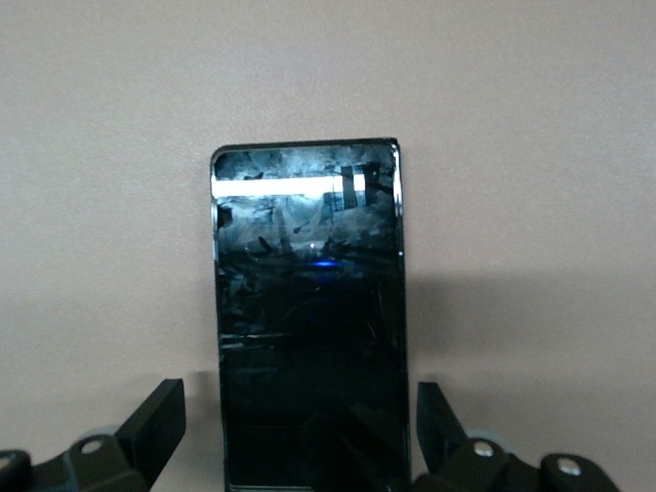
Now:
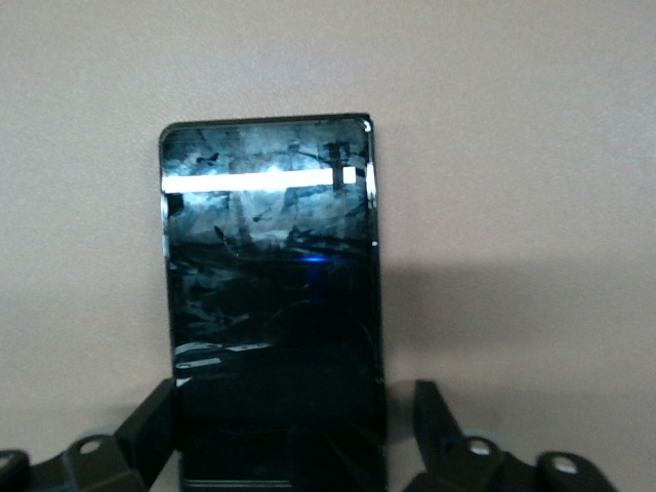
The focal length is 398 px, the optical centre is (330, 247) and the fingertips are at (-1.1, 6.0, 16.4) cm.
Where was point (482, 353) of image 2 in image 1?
[495, 353]
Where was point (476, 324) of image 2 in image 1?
[490, 326]
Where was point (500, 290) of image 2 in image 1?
[513, 296]
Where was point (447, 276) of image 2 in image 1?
[465, 283]
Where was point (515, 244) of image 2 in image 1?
[526, 254]
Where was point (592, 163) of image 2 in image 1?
[597, 181]
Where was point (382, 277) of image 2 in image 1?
[407, 283]
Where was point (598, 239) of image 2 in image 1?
[602, 250]
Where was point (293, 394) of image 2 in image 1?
[327, 388]
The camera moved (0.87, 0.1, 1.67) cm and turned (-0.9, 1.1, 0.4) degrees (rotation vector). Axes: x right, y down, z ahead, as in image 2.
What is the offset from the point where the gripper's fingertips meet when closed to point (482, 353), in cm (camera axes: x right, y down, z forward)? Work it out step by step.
Same point in image 1: (495, 353)
Lens distortion: small
Without the rotation = (495, 353) rotated by (0.9, -1.1, -0.4) degrees = (486, 344)
Shift in y = 344 - 353 = -9 px, too small to triangulate
Depth ≈ 14.6 cm
Right of the camera = (x - centre x) · depth / focal length = (482 - 330) · 14.6 / 398 = 5.6 cm
Down from the camera = (y - centre y) · depth / focal length = (353 - 247) · 14.6 / 398 = 3.9 cm
Offset = (right, down, depth) - fingertips = (5.6, 3.9, 14.6) - (-1.1, 6.0, 16.4) = (6.7, -2.1, -1.8) cm
If I closed now, would that point be between the fingertips? no
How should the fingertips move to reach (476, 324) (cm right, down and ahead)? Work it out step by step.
Same point in image 1: (490, 326)
Lens distortion: small
Without the rotation = (490, 326) rotated by (0.9, -1.1, -0.4) degrees = (481, 318)
Shift in y = 318 - 324 = -6 px, too small to triangulate
Depth ≈ 14.6 cm
Right of the camera = (x - centre x) · depth / focal length = (476 - 330) · 14.6 / 398 = 5.4 cm
Down from the camera = (y - centre y) · depth / focal length = (324 - 247) · 14.6 / 398 = 2.8 cm
Offset = (right, down, depth) - fingertips = (5.4, 2.8, 14.6) - (-1.1, 6.0, 16.4) = (6.5, -3.2, -1.8) cm
If I closed now, would that point be between the fingertips? no
